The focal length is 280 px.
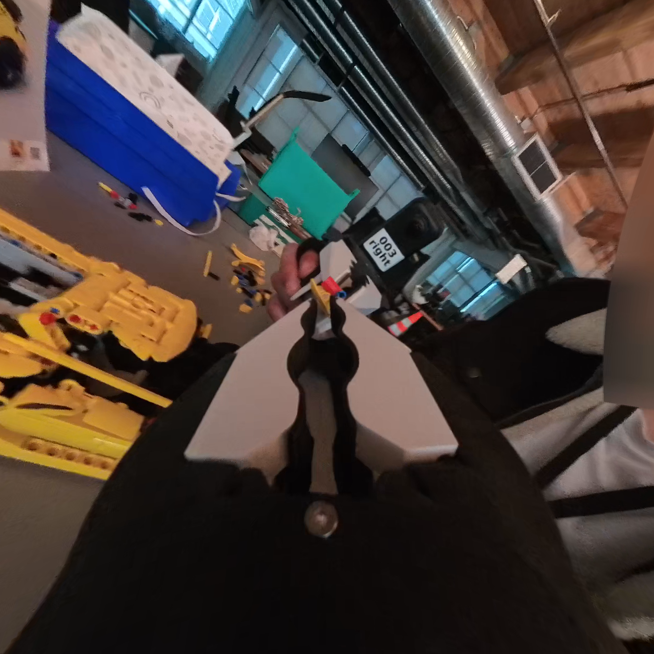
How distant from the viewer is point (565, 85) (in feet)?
9.822

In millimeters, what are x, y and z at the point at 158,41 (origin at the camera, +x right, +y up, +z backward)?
(-2762, 4657, -4518)

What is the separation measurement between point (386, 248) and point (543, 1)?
4161 millimetres

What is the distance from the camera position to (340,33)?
14.515 feet

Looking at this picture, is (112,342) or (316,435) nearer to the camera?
(112,342)

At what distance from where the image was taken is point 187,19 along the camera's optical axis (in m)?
4.790

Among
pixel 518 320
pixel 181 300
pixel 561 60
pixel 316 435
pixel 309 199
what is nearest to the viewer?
pixel 181 300

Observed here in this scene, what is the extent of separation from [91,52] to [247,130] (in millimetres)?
1048

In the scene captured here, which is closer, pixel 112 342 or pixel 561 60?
pixel 112 342

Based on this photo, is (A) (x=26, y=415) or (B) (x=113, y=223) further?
(B) (x=113, y=223)

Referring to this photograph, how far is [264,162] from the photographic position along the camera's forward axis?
9.511 ft

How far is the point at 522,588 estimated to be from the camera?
42 mm

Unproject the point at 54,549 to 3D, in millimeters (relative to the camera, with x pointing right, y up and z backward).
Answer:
(-124, -102, -126)

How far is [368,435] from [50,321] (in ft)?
0.499

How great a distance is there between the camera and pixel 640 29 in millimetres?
1884

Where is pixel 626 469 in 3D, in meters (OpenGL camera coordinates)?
(0.285, -0.136, -0.262)

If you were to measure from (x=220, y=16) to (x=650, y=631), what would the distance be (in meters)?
7.724

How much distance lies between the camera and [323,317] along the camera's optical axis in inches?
6.02

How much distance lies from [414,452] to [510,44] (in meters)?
4.916

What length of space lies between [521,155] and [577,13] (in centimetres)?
108.3

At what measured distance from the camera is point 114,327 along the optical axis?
0.470 ft

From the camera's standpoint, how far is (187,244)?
420 mm

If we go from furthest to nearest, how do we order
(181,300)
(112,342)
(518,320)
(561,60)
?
(561,60) → (518,320) → (181,300) → (112,342)
